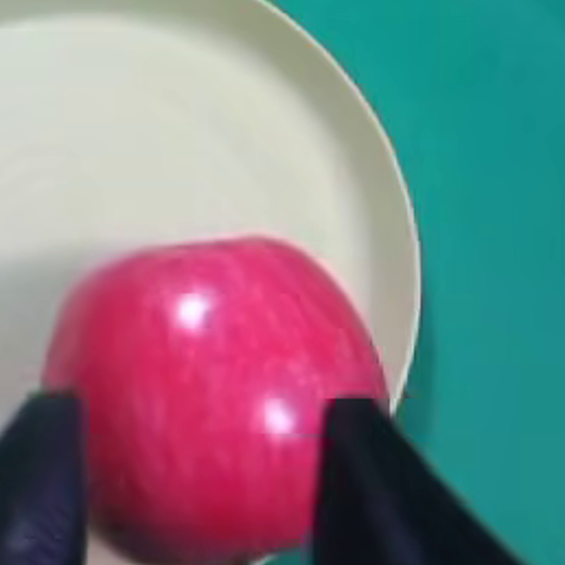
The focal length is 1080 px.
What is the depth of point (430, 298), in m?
0.309
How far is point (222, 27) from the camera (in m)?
0.322
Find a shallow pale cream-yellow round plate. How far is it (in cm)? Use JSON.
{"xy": [22, 112], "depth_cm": 30.9}
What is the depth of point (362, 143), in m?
0.310
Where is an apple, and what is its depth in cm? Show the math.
Position in the image: (202, 353)
Edge pixels: (166, 245), (276, 550)
Span in pixels = √((276 − 166)² + (550 − 245)²) = 324 px
Actual span ≈ 6.2 cm
Depth = focal length × actual span / span in pixels = 1080 × 6.2 / 324 = 20.7 cm
